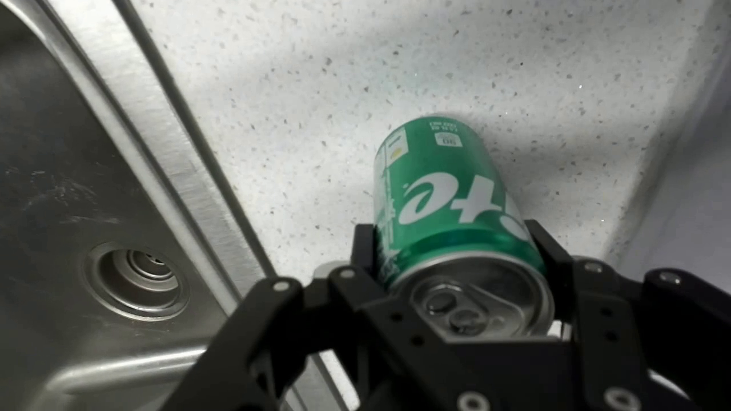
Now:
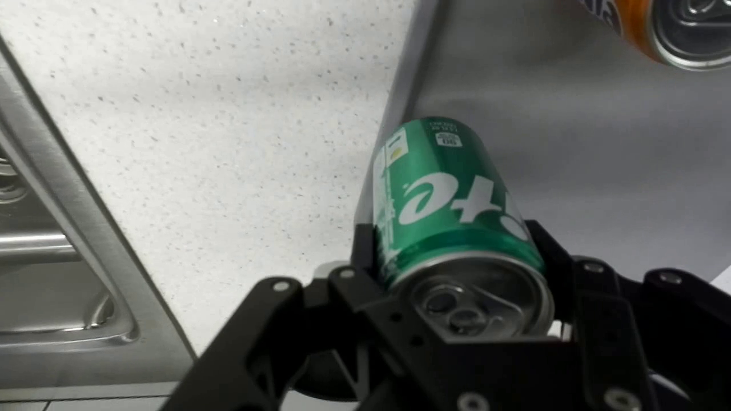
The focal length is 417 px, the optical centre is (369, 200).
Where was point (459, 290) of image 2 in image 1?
moved
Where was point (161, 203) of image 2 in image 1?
hidden
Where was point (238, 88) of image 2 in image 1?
hidden
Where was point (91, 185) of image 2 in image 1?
hidden
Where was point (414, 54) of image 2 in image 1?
[692, 131]
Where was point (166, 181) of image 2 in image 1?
hidden
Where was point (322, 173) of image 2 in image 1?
hidden
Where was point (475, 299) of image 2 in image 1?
moved
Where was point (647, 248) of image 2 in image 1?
out of view
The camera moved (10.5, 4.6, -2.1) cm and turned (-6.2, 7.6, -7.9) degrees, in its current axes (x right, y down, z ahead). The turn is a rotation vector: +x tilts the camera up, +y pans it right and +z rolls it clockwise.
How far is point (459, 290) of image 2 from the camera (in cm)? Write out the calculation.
Match in image 1: it moved, so can't triangulate
Depth by eye: about 13.0 cm
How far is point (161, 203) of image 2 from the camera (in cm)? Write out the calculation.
Match in image 1: hidden, so can't triangulate
Depth by eye: about 31.3 cm
